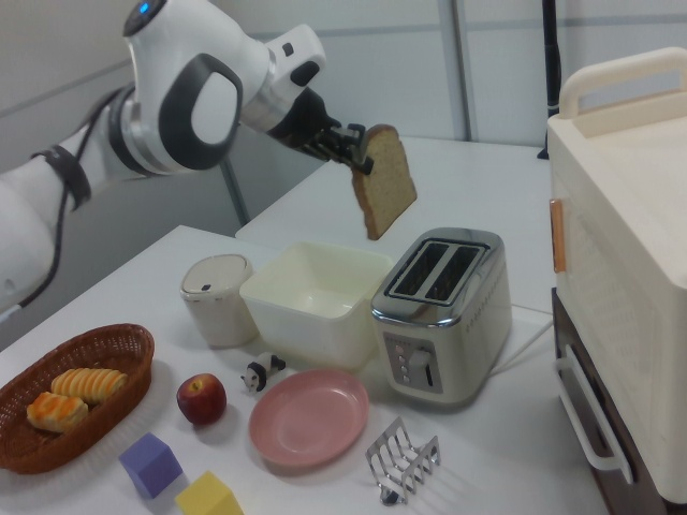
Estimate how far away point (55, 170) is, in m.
0.644
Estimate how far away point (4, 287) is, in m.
0.499
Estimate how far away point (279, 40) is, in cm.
73.5
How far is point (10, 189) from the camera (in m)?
0.525
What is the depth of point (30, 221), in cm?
51.8
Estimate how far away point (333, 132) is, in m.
0.787
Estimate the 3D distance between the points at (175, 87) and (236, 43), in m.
0.090
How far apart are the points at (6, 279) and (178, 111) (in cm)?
22.1
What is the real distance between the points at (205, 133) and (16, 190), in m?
0.180
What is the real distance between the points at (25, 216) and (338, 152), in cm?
40.9
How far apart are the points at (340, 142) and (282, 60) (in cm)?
13.9
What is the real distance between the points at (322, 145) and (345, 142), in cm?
4.0
